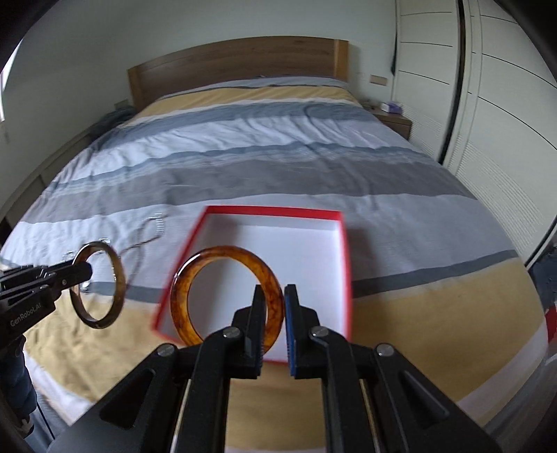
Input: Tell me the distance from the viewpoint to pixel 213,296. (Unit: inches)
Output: 10.1 inches
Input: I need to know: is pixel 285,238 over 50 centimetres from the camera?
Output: no
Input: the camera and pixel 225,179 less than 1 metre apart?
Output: yes
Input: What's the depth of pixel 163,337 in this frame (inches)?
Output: 7.6 inches
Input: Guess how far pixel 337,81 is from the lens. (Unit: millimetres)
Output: 1191 millimetres
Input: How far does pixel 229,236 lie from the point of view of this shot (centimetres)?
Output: 32.2 centimetres
